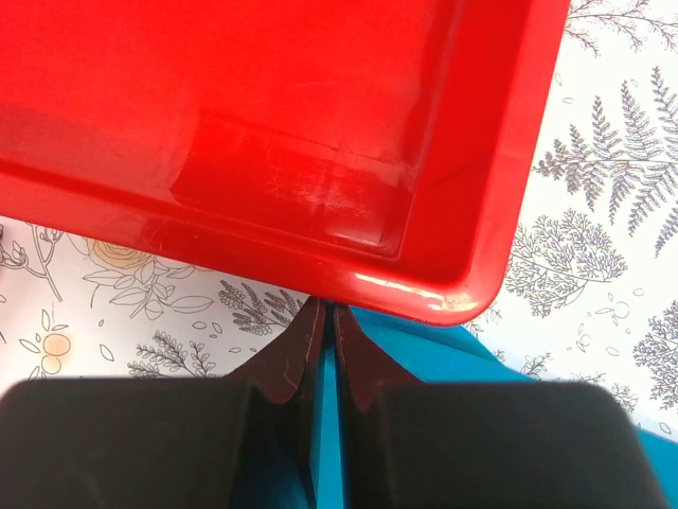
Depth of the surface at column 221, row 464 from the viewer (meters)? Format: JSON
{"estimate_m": 0.039}
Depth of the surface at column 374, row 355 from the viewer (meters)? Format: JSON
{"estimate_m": 0.092}
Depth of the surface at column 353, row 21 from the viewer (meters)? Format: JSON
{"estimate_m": 0.206}
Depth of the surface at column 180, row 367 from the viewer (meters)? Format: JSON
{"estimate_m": 0.205}
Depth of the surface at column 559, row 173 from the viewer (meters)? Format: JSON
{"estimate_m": 0.217}
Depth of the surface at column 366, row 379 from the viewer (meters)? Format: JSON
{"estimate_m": 0.078}
